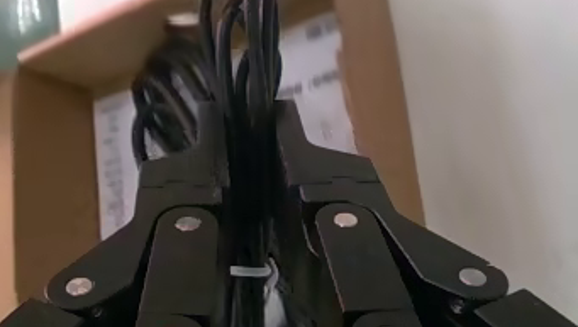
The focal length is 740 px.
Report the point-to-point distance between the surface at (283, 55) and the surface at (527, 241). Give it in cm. 13.2cm
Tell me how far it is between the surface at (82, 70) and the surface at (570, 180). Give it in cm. 23.4cm
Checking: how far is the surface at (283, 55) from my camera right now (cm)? 33.9cm
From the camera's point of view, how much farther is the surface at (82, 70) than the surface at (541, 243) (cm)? 9.8cm
